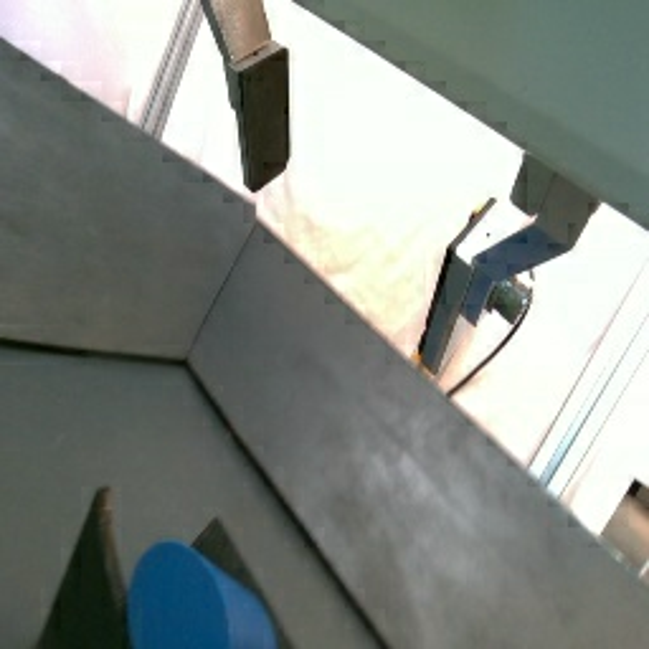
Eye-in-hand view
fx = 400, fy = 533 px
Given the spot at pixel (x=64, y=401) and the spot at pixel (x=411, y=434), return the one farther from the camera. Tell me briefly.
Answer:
My answer is the spot at pixel (x=411, y=434).
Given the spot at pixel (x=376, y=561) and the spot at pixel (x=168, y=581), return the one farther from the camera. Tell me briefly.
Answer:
My answer is the spot at pixel (x=376, y=561).
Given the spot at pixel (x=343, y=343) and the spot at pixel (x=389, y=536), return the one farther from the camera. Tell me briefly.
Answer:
My answer is the spot at pixel (x=343, y=343).
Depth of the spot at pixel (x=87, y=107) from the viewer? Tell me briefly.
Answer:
It's about 410 mm away.
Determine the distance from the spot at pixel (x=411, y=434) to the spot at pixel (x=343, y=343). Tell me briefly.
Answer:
120 mm
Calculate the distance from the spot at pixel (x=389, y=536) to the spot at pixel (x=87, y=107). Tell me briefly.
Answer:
Roughly 447 mm.
